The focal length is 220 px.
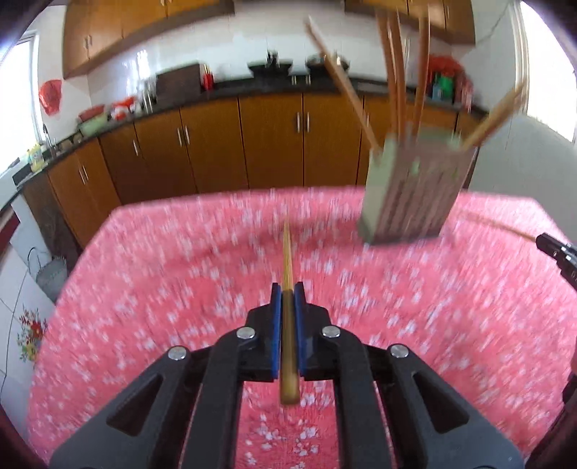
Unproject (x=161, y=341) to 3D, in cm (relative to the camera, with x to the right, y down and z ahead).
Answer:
(-12.4, 10.5, 17.6)

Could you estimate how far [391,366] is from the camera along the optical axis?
0.200 feet

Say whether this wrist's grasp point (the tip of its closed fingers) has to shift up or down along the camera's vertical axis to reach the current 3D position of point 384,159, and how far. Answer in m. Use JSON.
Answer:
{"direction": "up", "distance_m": 0.113}

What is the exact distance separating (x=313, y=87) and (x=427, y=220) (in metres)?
1.18

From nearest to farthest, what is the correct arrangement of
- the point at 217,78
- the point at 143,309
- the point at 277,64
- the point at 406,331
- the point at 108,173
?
the point at 406,331
the point at 143,309
the point at 277,64
the point at 108,173
the point at 217,78

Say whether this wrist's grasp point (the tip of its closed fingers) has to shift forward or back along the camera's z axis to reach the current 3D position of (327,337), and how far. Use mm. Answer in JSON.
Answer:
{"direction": "back", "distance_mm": 54}

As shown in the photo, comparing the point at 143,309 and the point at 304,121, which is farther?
the point at 304,121

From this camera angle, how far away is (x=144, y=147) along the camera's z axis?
1226 millimetres

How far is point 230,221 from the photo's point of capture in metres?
0.32

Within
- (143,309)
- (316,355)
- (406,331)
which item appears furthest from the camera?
(143,309)

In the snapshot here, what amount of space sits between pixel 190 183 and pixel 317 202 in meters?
1.37

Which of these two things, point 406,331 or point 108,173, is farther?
point 108,173

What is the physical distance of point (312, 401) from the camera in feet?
0.46

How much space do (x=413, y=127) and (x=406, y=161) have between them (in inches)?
1.45

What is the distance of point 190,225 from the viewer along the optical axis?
12.38 inches

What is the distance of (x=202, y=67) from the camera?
1342 millimetres

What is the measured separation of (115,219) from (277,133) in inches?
44.81

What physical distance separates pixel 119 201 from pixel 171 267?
180.1cm

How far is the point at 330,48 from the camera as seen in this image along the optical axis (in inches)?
51.14

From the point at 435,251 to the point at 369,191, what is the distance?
0.429 feet

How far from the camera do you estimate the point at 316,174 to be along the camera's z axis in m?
1.47

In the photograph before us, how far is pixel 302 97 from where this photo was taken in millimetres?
1123

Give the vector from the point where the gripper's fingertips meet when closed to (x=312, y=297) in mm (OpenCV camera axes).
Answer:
(26, 28, 88)

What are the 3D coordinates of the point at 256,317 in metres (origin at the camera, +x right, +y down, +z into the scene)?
(-0.014, 0.036, 0.093)

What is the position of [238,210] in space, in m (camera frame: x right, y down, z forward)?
(-0.076, -0.039, 0.339)

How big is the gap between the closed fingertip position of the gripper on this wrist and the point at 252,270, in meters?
0.12

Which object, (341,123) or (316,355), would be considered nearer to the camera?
(316,355)
